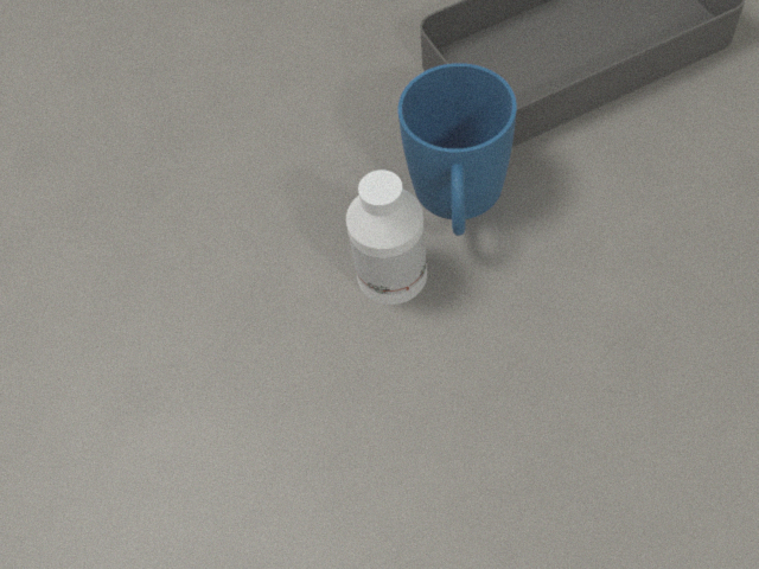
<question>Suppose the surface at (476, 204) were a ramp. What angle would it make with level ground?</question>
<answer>83 deg</answer>
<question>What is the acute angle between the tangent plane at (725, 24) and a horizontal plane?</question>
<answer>90 deg</answer>
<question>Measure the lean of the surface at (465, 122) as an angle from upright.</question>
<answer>6 deg</answer>
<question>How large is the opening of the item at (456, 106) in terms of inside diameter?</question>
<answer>82 millimetres</answer>
